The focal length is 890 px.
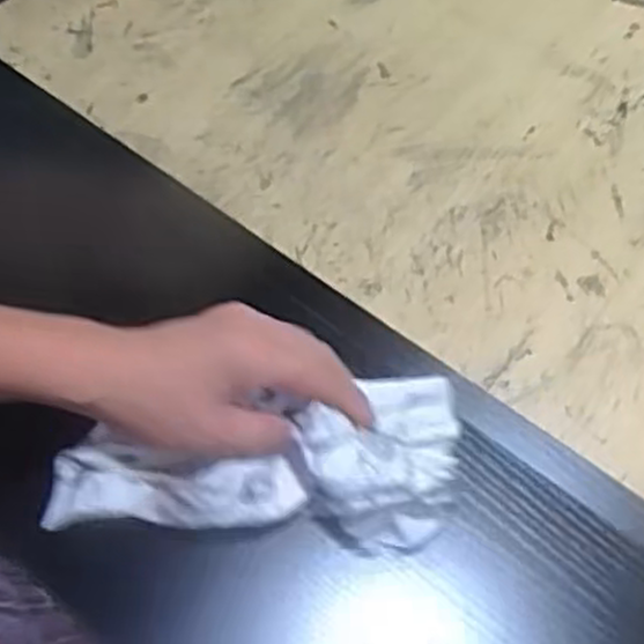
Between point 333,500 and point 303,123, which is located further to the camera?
point 303,123

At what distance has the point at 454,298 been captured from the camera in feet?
2.02

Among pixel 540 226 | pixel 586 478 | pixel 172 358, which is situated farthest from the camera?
pixel 540 226

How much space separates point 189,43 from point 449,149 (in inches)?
9.98

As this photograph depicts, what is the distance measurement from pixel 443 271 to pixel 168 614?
284 millimetres

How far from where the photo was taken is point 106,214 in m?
0.67

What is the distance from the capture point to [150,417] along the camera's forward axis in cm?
45.2

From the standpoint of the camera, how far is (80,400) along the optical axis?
0.45m

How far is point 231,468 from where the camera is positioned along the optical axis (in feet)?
1.56

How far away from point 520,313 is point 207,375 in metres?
0.25

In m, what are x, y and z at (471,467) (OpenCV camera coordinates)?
(0.084, 0.080, 0.501)

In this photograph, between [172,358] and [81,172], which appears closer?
[172,358]

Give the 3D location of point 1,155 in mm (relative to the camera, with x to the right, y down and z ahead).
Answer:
(-243, -129, 688)

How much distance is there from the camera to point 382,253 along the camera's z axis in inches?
25.01

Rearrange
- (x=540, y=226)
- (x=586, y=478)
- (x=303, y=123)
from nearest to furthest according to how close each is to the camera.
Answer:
(x=586, y=478) → (x=540, y=226) → (x=303, y=123)

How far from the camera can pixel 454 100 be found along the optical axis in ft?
2.30

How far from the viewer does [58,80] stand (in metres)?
0.74

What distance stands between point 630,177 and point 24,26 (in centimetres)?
53.1

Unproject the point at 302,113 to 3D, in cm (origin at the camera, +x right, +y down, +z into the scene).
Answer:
(-1.6, -16.9, 70.7)

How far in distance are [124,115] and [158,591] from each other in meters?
0.38

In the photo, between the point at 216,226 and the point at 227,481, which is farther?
the point at 216,226

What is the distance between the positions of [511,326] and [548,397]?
0.06 m

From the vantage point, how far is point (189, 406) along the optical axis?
0.45m
